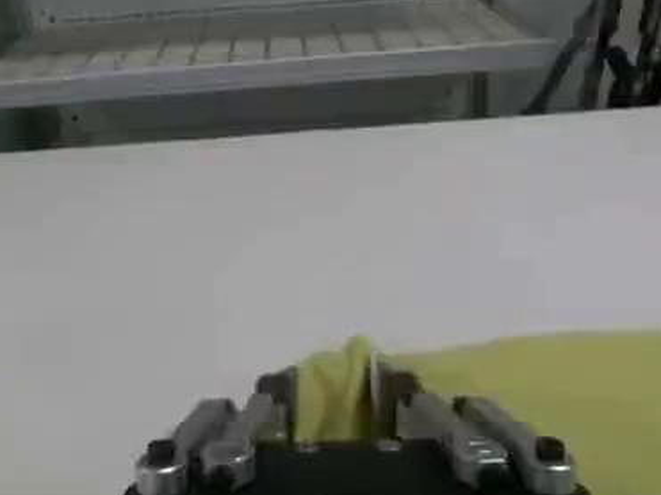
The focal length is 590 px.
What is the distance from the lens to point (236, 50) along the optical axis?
3.014 feet

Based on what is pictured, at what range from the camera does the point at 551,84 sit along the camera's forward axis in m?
0.925

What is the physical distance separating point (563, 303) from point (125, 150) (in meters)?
0.322

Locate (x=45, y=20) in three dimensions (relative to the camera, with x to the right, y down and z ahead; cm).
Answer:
(-55.7, -44.3, 111.1)

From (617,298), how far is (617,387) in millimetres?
59

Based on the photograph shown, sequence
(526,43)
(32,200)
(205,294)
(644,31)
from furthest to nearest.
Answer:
(644,31) → (526,43) → (32,200) → (205,294)

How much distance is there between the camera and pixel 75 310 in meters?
0.272

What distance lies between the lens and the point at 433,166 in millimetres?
395

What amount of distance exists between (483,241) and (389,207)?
0.062m

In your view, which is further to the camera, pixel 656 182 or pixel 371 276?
pixel 656 182

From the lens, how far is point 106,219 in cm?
34.7

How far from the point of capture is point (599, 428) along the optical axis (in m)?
0.208

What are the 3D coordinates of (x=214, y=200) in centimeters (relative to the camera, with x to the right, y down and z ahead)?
(-7.3, -2.9, 36.3)

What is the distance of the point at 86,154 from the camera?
433 mm

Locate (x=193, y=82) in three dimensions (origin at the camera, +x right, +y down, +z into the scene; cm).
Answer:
(-20.1, -24.0, 84.4)

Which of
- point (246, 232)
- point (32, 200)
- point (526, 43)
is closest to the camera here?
point (246, 232)

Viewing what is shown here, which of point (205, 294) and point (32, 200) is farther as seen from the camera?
point (32, 200)

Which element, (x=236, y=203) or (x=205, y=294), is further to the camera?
(x=236, y=203)

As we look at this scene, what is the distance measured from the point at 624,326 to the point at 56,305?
25.7cm

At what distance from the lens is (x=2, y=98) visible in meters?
0.837

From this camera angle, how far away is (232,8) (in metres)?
1.144

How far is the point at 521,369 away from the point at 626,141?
0.844ft

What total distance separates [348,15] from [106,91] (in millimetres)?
475
